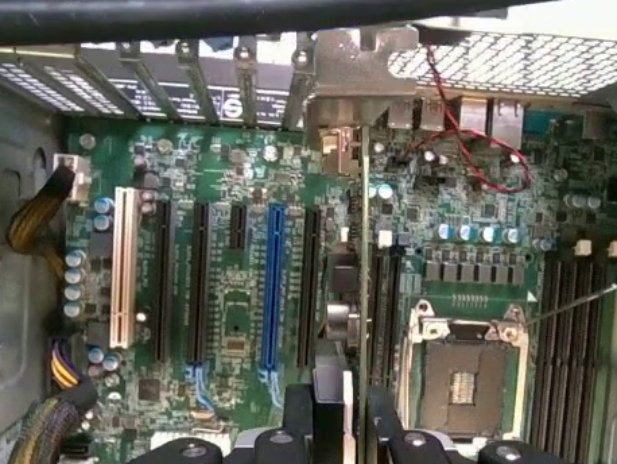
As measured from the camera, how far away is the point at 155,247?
28.8 centimetres

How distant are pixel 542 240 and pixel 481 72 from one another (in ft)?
0.394

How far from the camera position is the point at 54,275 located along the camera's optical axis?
0.289 meters

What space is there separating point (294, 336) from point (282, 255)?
0.047 metres

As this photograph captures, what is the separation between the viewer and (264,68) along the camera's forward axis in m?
0.196

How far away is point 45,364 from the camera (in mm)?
280

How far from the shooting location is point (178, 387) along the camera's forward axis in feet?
0.961

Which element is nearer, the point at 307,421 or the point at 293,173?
the point at 307,421

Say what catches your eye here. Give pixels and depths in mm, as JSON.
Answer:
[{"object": "empty CPU socket", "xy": [464, 372], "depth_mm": 309}, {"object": "gpu", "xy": [336, 405], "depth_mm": 131}]

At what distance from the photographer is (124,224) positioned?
0.919 ft

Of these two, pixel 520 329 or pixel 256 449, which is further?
pixel 520 329

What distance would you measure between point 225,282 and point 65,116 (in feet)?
0.412

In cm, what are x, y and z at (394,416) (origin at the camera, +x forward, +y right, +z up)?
(12.7, 2.1, -4.5)

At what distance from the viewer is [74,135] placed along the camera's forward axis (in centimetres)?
29.0

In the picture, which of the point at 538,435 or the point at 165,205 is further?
the point at 538,435

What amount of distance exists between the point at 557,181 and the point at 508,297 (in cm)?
7.3

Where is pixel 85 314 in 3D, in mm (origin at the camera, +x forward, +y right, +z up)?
(287, -123, -46)

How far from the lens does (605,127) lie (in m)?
0.296
